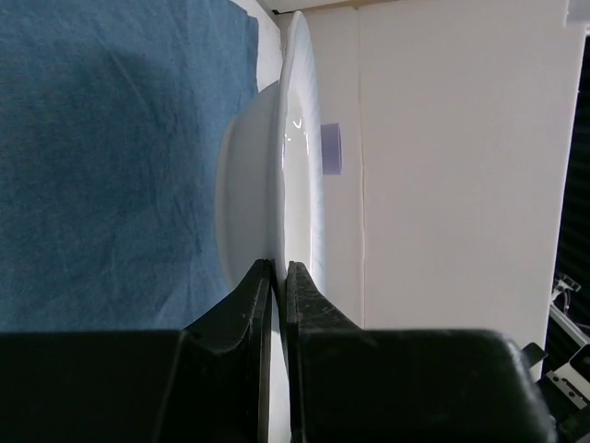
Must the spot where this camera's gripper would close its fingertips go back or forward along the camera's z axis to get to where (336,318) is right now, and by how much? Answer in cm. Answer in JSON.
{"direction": "back", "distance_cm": 6.5}

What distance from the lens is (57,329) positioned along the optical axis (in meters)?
0.143

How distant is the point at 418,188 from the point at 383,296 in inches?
10.60

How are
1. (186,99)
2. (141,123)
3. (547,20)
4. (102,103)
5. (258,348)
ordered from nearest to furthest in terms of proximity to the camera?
1. (258,348)
2. (102,103)
3. (141,123)
4. (186,99)
5. (547,20)

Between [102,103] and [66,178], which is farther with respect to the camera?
[102,103]

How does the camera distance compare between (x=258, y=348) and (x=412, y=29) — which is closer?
(x=258, y=348)

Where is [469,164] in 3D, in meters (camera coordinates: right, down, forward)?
(0.355, -0.128, 0.739)

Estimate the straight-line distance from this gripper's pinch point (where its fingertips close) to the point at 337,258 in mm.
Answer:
709

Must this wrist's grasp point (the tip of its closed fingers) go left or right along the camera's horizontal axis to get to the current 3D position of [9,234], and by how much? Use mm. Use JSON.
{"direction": "left", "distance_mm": 93}

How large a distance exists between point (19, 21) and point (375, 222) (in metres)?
0.737

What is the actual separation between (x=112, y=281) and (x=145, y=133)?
8.5 centimetres

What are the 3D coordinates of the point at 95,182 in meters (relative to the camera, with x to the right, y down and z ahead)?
(-0.093, -0.020, 0.165)

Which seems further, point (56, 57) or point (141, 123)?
point (141, 123)

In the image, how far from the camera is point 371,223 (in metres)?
0.811

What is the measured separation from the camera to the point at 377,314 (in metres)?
0.875

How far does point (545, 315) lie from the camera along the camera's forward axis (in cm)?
80.6

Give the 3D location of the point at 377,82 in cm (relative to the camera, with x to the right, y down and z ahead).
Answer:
(16.1, -29.0, 72.3)

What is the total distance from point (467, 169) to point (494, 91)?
0.154m

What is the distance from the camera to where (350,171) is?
30.86 inches

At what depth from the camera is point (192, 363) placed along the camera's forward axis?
1.60 inches

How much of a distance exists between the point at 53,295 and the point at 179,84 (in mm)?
163

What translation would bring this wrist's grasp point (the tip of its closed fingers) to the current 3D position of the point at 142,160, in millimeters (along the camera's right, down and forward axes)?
(-81, -54, 52)

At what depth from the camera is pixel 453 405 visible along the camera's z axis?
1.17 inches

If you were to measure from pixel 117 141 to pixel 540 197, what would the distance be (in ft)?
2.658

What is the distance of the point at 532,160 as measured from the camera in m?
0.716

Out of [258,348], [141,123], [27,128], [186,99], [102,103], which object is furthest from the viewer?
[186,99]

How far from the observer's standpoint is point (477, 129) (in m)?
0.717
